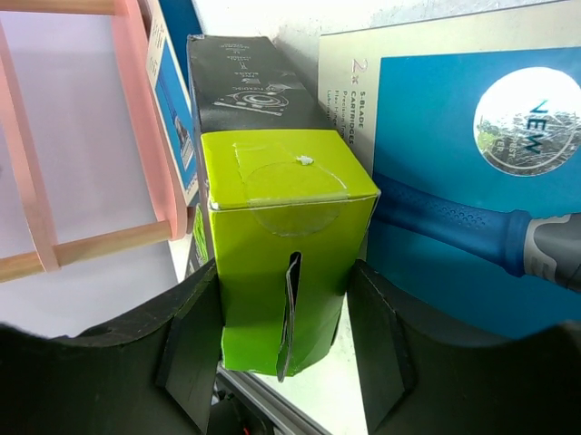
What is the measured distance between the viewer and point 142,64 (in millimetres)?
482

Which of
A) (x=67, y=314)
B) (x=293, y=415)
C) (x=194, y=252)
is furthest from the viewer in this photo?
(x=67, y=314)

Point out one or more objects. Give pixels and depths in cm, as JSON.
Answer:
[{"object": "blue-and-grey pack", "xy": [454, 181], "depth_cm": 12.0}]

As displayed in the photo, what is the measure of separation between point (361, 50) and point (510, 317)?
110 millimetres

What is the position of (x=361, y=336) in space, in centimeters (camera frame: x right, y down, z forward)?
(2.4, 3.9, 11.6)

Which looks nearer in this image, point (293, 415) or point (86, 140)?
point (293, 415)

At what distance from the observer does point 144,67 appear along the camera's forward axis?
0.478m

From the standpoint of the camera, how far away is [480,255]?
118 millimetres

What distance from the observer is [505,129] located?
0.101 meters

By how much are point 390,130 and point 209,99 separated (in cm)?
7.8

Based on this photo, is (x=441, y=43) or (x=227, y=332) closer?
(x=441, y=43)

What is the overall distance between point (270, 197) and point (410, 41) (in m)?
0.073

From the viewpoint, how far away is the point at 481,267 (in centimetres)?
11.9

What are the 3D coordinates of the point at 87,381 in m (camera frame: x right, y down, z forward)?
(-0.029, 0.024, 0.052)

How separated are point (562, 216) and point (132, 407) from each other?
0.112 meters

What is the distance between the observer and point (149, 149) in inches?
21.85

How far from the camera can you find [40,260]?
42.7 centimetres

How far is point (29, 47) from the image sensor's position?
0.665 m
